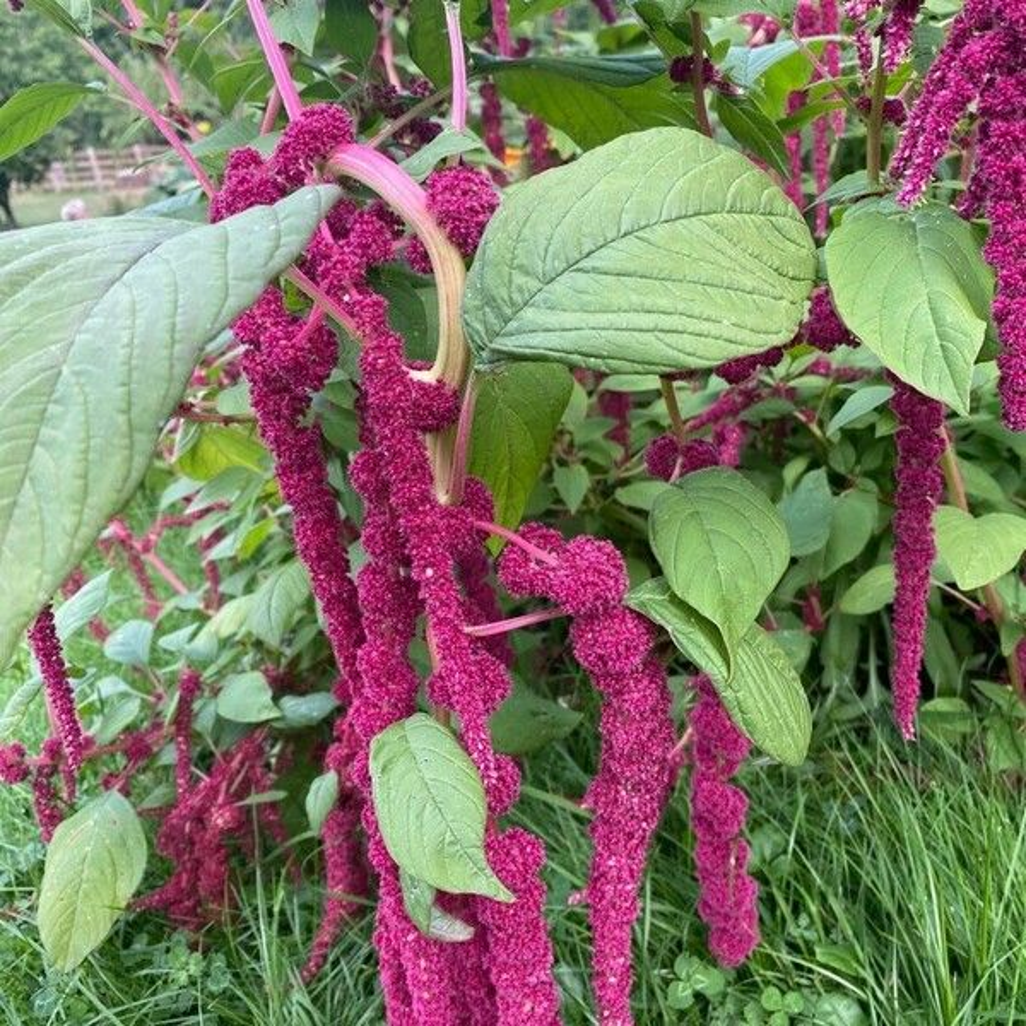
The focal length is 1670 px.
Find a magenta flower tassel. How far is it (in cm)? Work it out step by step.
Location: (912, 539)
Endpoints: (905, 737), (919, 392)
Span in pixels = √((919 - 905)² + (737 - 392)²) = 345 px
Actual span ≈ 17.4 cm
Depth = focal length · actual span / span in pixels = 1670 · 17.4 / 345 = 84.2 cm
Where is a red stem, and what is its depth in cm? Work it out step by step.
Location: (513, 623)
Endpoints: (465, 633), (565, 613)
Span in pixels = √((565 - 465)² + (633 - 613)²) = 102 px
Actual span ≈ 4.4 cm
Depth = focal length · actual span / span in pixels = 1670 · 4.4 / 102 = 72.0 cm
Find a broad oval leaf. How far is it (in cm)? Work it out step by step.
Location: (642, 262)
Endpoints: (467, 286), (809, 235)
Span in pixels = √((809 - 467)² + (286 - 235)²) = 346 px
Actual span ≈ 13.8 cm
Depth = focal length · actual span / span in pixels = 1670 · 13.8 / 346 = 66.6 cm
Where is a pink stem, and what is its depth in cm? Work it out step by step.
Location: (149, 112)
Endpoints: (86, 40), (212, 194)
Span in pixels = √((212 - 86)² + (194 - 40)²) = 199 px
Actual span ≈ 9.4 cm
Depth = focal length · actual span / span in pixels = 1670 · 9.4 / 199 = 78.9 cm
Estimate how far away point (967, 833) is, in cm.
101.6
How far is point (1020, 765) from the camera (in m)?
1.06
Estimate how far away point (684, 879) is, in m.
1.05
